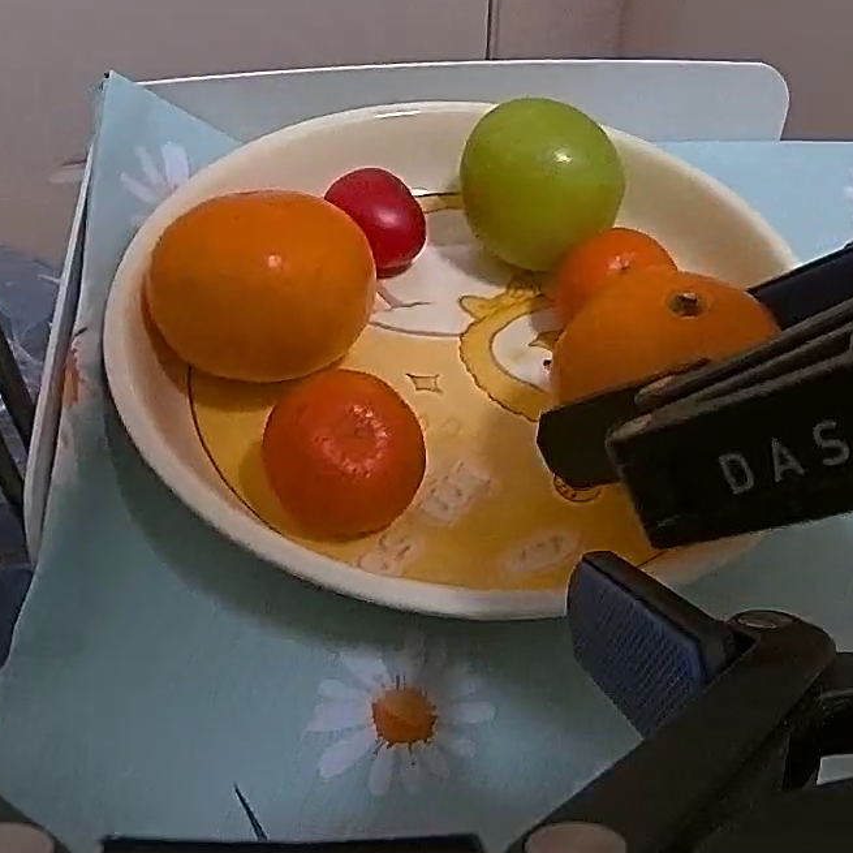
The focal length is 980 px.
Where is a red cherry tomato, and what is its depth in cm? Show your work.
Position in the image: (400, 219)
Opposite edges: (352, 172), (413, 259)
Size in the image = sqrt((413 - 352)^2 + (259 - 172)^2) = 106 px
Physical size ≈ 3.3 cm
Distance = focal length * physical size / size in the image = 980 * 3.3 / 106 = 30.5 cm
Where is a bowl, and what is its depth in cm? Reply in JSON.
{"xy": [494, 537], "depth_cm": 23.1}
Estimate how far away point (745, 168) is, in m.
0.349
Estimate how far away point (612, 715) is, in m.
0.201
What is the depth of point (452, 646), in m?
0.217
